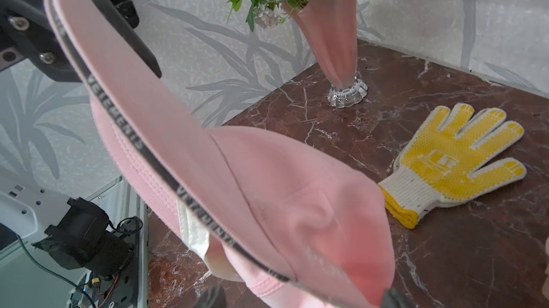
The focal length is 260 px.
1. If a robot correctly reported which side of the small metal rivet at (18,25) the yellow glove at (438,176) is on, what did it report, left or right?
Right.
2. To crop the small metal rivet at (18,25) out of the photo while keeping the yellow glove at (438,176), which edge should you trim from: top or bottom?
Top.
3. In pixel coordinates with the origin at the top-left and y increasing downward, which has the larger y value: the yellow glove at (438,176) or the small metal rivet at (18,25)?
The yellow glove.
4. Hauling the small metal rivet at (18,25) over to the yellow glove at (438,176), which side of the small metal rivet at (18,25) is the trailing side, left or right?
Left.
